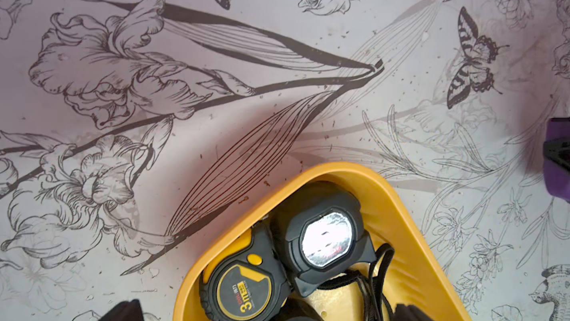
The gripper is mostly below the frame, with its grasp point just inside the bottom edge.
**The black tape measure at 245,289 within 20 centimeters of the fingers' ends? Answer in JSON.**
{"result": true}

